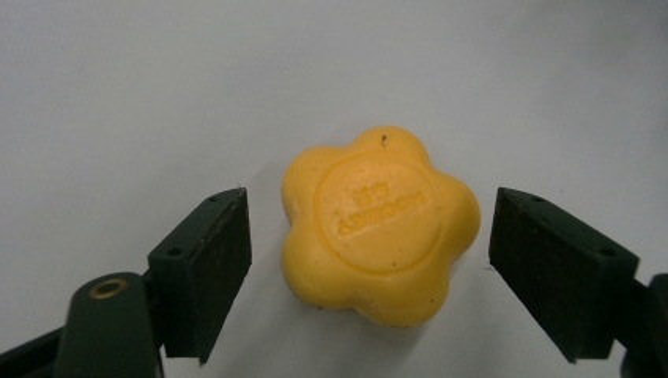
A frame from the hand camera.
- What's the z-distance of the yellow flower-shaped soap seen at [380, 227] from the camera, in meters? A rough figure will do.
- Approx. 0.10 m.
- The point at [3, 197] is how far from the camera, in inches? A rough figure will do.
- Approx. 5 in.
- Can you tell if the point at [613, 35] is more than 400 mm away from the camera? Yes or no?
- No.
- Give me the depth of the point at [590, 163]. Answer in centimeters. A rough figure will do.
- Approx. 14 cm.
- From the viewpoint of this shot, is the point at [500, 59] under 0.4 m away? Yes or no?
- Yes.
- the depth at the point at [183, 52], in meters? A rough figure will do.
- Approx. 0.16 m.
